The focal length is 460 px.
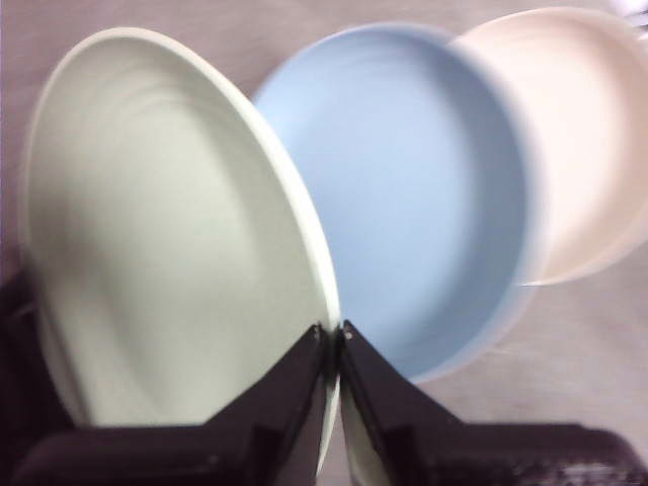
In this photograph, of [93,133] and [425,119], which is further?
[425,119]

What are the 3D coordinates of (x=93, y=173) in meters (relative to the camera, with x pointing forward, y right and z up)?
(0.184, -0.095, 0.028)

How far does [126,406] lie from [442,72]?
221 mm

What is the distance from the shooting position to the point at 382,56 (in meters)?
0.254

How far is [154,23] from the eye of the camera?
15.90 inches

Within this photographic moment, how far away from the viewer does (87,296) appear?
215 millimetres

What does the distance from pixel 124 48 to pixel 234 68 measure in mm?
276

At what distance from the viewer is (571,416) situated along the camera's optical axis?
1.270 feet

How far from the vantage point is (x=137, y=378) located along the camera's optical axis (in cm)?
20.5

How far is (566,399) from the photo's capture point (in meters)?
0.393

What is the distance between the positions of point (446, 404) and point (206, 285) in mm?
251

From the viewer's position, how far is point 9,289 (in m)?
0.257

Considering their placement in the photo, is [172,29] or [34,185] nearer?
[34,185]

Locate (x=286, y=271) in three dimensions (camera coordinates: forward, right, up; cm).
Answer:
(14.5, -1.4, -0.9)

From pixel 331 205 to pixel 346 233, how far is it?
0.021 metres

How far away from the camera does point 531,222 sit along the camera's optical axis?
0.212 metres

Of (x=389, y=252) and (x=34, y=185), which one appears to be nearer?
(x=34, y=185)
